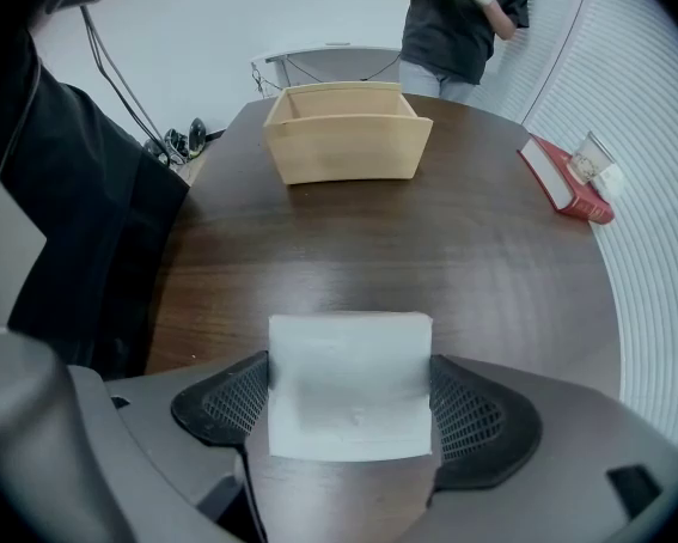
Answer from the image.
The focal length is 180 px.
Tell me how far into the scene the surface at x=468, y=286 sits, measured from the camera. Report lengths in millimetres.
The camera is 156 mm from the surface at x=468, y=286.
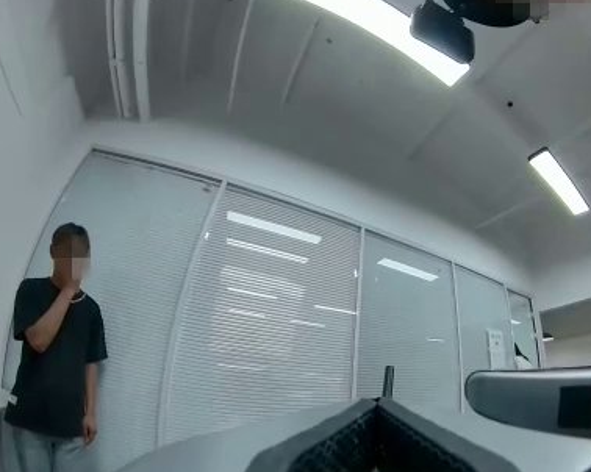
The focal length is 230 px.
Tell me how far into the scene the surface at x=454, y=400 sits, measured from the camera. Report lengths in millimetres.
The camera is 1258 mm from the surface at x=454, y=400.
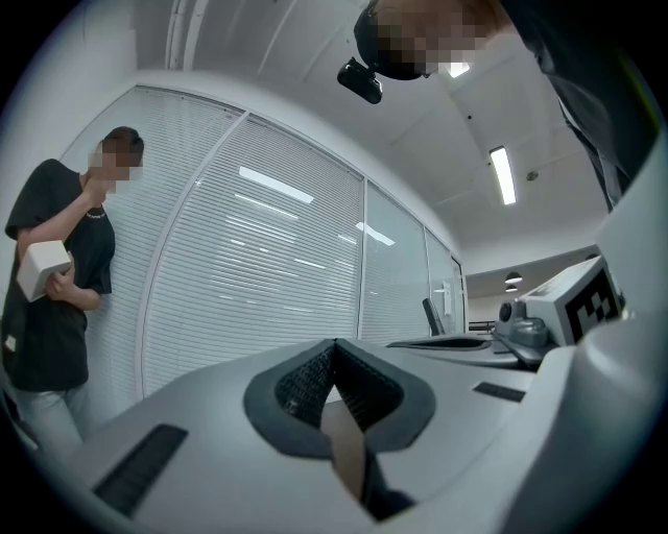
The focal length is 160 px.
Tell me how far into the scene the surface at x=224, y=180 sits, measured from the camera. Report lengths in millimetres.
The camera is 640 mm from the surface at x=224, y=180.
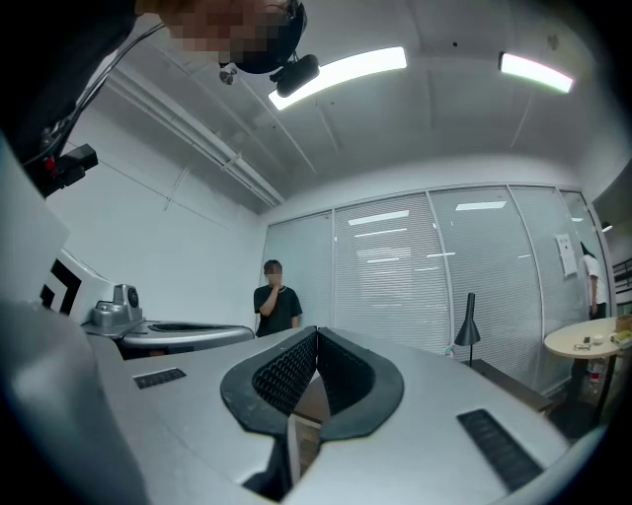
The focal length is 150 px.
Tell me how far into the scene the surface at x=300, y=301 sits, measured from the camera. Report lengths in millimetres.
The camera is 1587 mm from the surface at x=300, y=301.
